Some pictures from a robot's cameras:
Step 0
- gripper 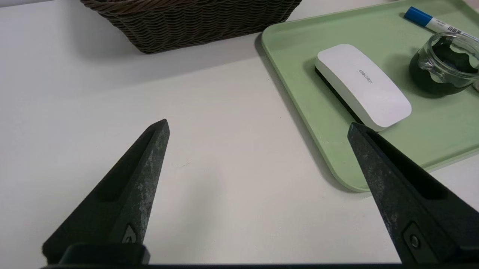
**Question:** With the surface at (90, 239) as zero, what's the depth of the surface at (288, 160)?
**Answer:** ~21.1 cm

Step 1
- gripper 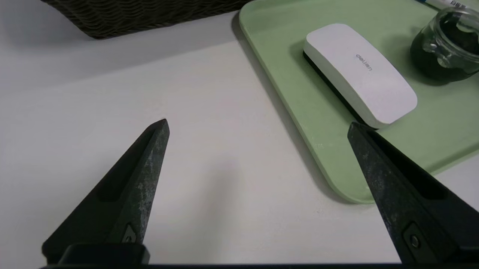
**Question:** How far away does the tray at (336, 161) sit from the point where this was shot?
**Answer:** ~23.1 cm

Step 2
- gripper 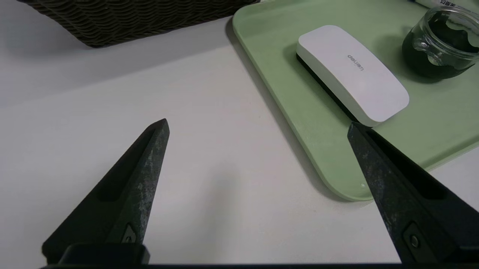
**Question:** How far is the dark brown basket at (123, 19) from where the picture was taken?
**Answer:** ~24.9 cm

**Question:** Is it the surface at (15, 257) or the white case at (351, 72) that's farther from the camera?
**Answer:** the white case at (351, 72)

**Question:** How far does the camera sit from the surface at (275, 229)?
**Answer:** ~20.5 cm

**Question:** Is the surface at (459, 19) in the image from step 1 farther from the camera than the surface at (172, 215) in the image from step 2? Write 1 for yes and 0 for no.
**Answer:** 1

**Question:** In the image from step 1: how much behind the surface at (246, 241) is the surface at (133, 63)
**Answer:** ~6.7 cm

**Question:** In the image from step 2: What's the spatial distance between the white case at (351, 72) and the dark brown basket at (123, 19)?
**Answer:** ~24.2 cm

